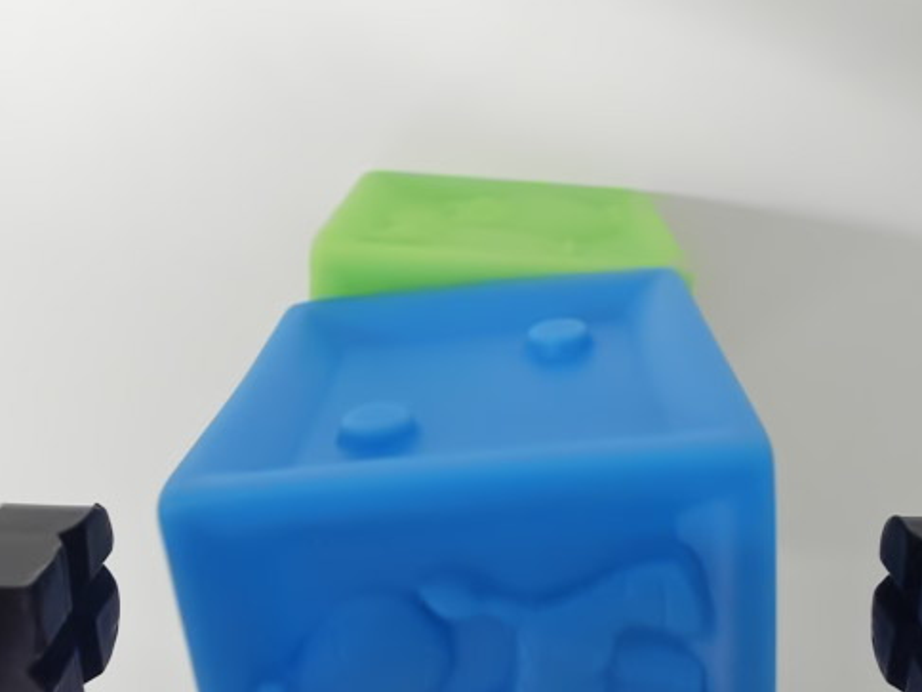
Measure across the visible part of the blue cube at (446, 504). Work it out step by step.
Real span ~ 5.3 cm
Edges: (162, 504), (772, 504)
Span in the image = 772 - 162 = 610 px
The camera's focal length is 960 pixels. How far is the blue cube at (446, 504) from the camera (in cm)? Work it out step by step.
Depth = focal length * real span / span in the image = 960 * 5.3 / 610 = 8.3 cm
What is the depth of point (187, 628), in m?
0.09
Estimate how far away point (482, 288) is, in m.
0.13
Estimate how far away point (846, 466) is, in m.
0.19
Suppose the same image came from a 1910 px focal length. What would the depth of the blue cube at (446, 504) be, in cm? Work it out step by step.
Depth = focal length * real span / span in the image = 1910 * 5.3 / 610 = 16.6 cm
